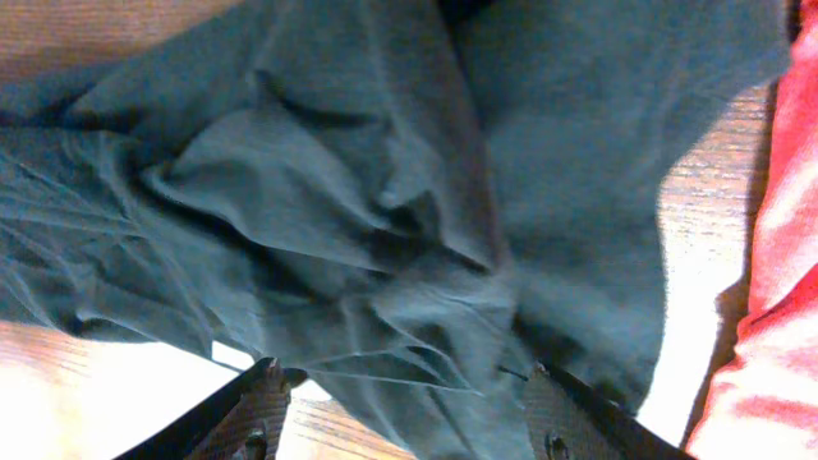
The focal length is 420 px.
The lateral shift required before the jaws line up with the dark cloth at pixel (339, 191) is 3 cm to the left.
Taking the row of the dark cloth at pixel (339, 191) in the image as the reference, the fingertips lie below it.
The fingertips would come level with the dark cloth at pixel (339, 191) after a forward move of 9 cm.
